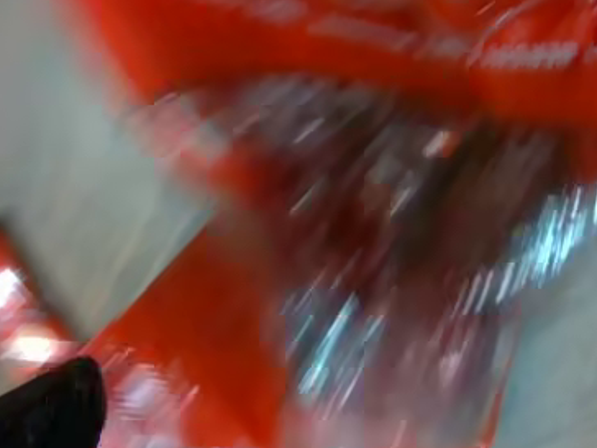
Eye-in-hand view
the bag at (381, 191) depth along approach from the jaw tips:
1.4 inches
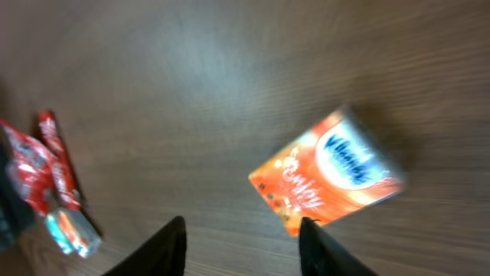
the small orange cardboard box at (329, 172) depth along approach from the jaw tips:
1.7 inches
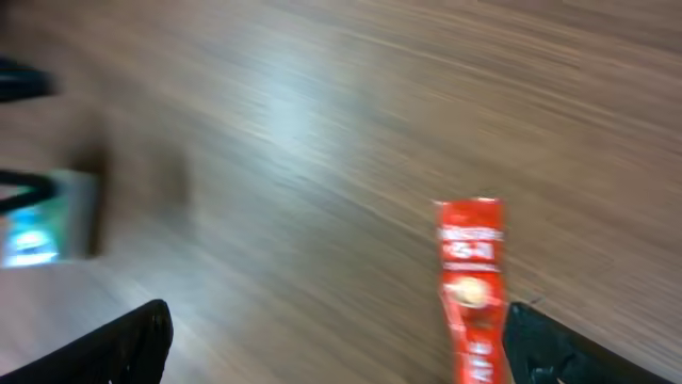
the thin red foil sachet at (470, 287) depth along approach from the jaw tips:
3.3 inches
